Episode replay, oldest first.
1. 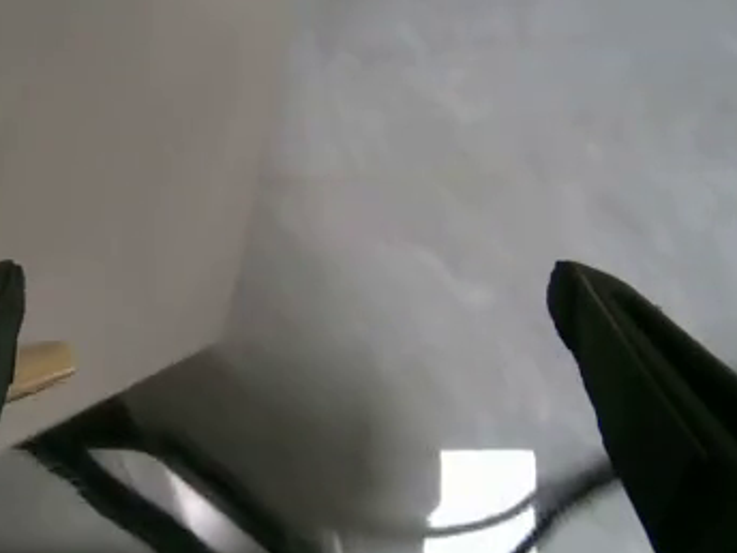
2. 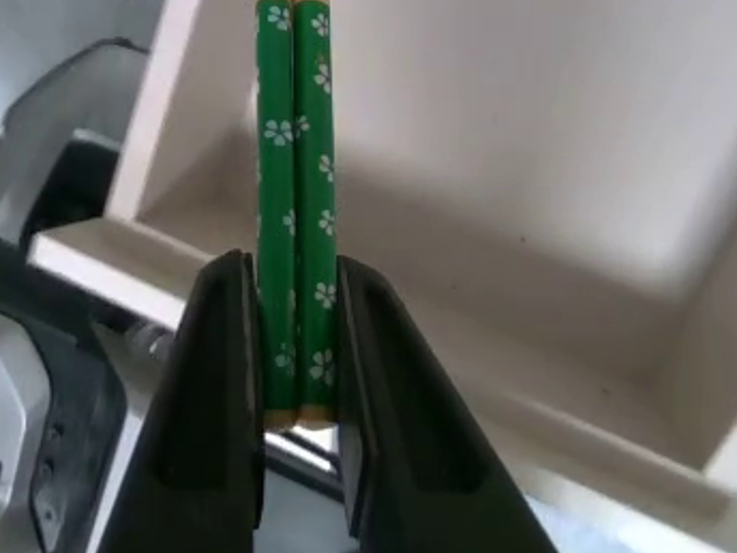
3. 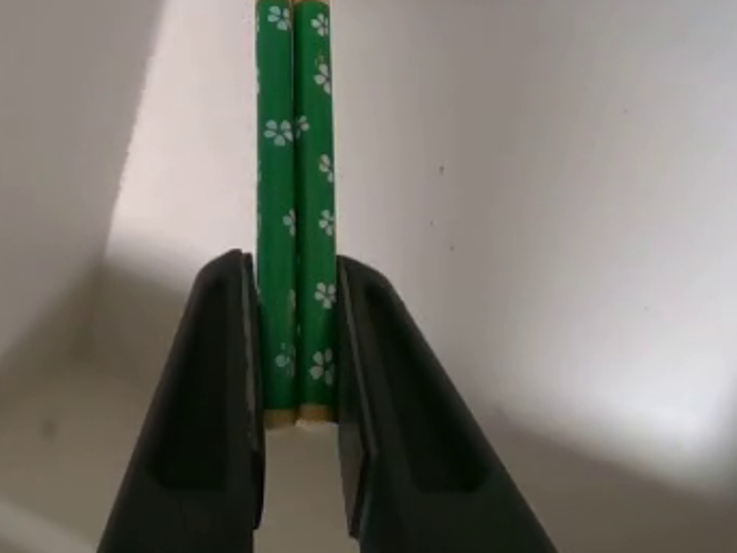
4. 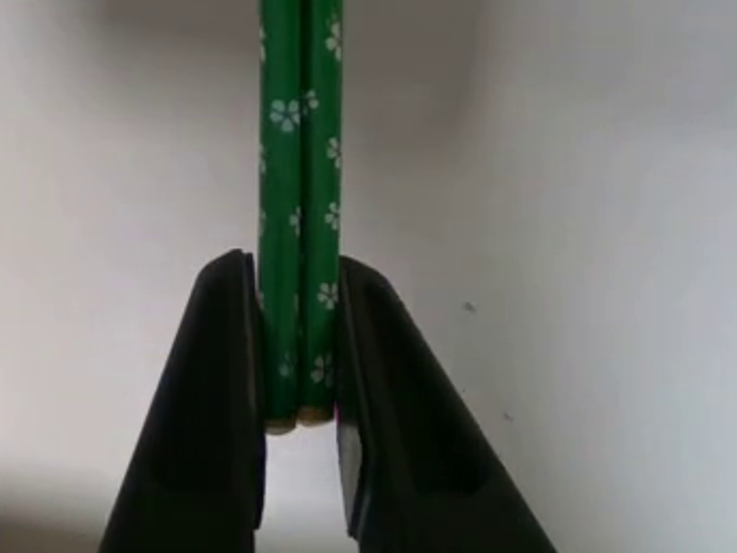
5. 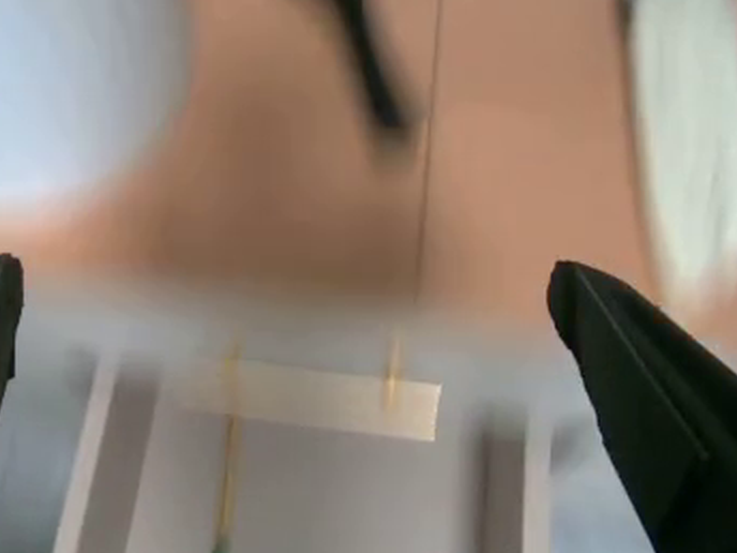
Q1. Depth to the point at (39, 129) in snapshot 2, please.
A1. 67.1 centimeters.

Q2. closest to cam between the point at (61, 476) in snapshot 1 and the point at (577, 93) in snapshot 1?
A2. The point at (61, 476) in snapshot 1.

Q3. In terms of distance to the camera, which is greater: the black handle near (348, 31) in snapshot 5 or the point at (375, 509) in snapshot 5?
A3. The point at (375, 509) in snapshot 5.

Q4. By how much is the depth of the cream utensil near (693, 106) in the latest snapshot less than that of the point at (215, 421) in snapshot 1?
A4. 42.4 centimeters.

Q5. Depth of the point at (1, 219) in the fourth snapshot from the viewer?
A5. 17.7 centimeters.

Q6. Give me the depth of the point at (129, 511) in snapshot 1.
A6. 48.7 centimeters.

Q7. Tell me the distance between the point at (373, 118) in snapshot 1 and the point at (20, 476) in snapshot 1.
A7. 46.5 centimeters.

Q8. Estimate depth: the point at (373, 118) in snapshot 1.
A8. 71.5 centimeters.

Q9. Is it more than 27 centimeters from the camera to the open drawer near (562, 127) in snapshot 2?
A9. Yep.

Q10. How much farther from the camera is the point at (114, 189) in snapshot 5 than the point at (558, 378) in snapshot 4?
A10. 8.9 centimeters.

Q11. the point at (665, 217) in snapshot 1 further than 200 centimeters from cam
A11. Nope.

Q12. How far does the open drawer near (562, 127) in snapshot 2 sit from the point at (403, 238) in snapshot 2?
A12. 12.1 centimeters.

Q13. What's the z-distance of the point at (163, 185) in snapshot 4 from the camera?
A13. 17.8 centimeters.

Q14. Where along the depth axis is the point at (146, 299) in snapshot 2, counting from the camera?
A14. 34.5 centimeters.

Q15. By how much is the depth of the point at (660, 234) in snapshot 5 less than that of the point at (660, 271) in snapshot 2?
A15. 19.0 centimeters.

